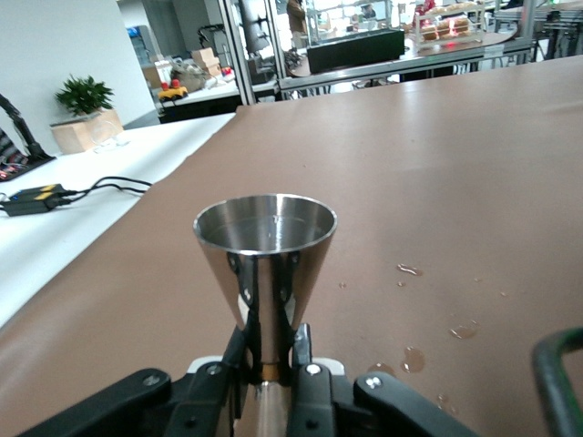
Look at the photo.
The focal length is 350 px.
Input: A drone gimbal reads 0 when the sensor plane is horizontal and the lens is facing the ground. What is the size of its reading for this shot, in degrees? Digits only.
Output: 62
